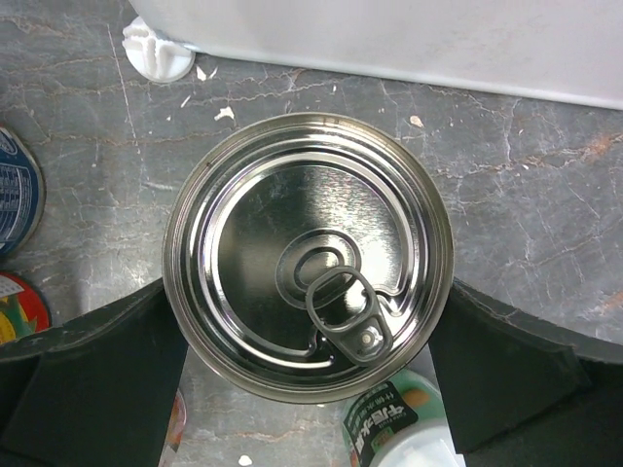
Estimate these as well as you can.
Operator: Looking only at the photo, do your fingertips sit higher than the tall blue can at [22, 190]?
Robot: No.
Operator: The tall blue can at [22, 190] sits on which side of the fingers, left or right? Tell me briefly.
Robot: Horizontally, the tall blue can at [22, 190] is offset from the gripper to the left.
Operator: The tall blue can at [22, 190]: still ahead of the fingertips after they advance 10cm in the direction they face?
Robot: no
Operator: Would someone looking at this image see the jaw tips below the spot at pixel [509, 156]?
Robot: Yes.
